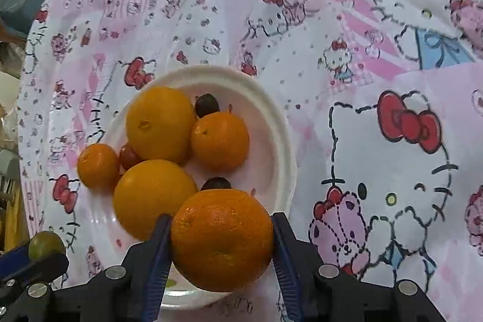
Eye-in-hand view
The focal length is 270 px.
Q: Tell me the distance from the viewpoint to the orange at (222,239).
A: It's about 9.6 centimetres away.
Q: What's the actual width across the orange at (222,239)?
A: About 4.3 centimetres across.
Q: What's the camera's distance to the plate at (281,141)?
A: Somewhere near 17.5 centimetres.
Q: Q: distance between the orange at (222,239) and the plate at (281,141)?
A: About 9.6 centimetres.
